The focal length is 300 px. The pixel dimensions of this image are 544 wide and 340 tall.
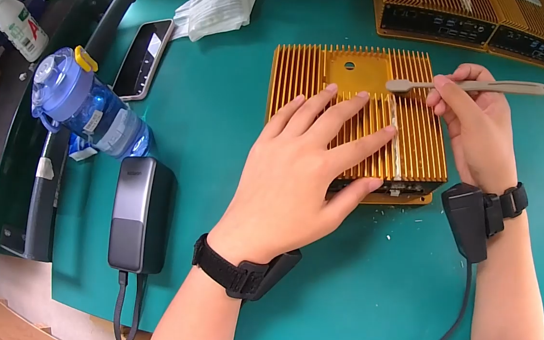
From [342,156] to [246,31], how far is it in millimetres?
289

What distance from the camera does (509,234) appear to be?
0.651ft

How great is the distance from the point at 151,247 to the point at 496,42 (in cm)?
56.7

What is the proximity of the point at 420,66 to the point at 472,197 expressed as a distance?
16.5 centimetres

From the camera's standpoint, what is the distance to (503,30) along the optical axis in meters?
0.31

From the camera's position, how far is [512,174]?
0.20 m

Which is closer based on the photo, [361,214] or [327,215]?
[327,215]

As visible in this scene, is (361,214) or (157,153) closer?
(361,214)

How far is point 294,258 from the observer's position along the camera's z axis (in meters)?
0.28

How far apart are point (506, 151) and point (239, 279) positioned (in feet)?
0.83

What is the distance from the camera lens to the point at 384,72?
29.5cm

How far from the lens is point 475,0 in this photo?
0.31m

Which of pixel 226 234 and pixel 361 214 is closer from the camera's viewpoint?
pixel 226 234

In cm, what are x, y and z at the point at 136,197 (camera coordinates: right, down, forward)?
(-15.3, 2.8, 30.7)

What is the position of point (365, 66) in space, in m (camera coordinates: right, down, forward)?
(0.100, -0.116, 0.303)

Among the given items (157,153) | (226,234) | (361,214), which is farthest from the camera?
(157,153)

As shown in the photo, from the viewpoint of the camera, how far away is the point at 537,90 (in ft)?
0.62

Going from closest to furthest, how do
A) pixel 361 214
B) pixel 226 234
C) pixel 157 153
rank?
pixel 226 234 < pixel 361 214 < pixel 157 153

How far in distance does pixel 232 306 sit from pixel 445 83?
0.917 feet

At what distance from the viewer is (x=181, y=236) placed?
33.9 centimetres

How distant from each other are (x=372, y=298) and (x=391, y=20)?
0.38 meters

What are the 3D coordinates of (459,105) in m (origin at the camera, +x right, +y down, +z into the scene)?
(0.162, -0.059, 0.219)

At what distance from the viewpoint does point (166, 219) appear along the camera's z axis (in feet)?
1.14
